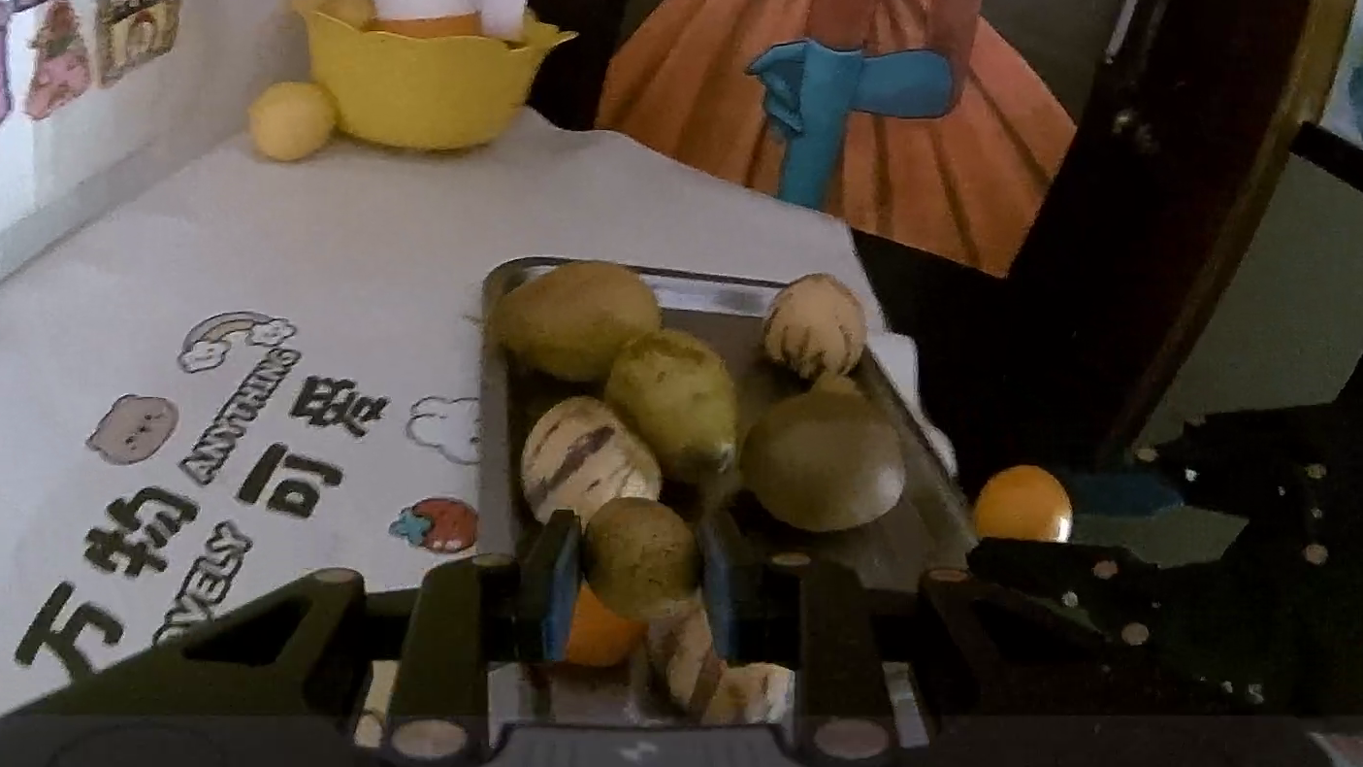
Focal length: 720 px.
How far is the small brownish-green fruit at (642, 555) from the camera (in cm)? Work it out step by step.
Actual size ≈ 2.5 cm
Endpoints: (639, 498), (646, 623)
Size in the image = sqrt((646 - 639)^2 + (623 - 498)^2) = 125 px
Depth = focal length * actual size / size in the image = 720 * 2.5 / 125 = 14.4 cm
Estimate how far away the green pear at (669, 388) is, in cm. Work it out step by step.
Actual size ≈ 6.5 cm
Endpoints: (629, 339), (733, 466)
Size in the image = sqrt((733 - 629)^2 + (466 - 339)^2) = 164 px
Depth = focal length * actual size / size in the image = 720 * 6.5 / 164 = 28.5 cm
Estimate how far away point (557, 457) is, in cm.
23.2
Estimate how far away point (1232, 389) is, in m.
0.66
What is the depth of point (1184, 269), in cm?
69.8
